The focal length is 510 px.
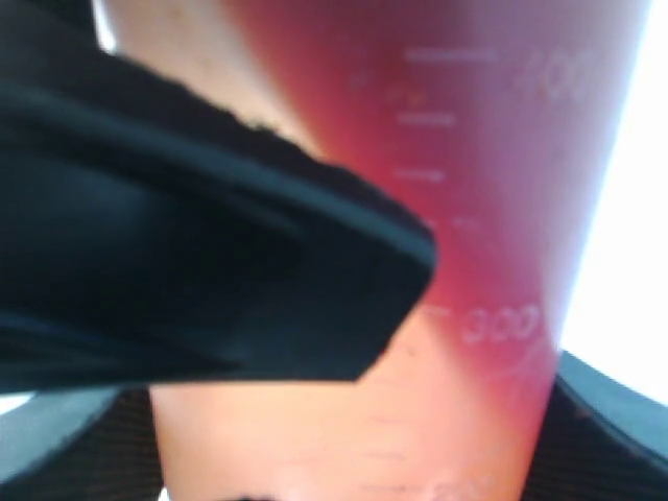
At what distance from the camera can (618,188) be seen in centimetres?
34.7

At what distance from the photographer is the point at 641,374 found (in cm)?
35.4
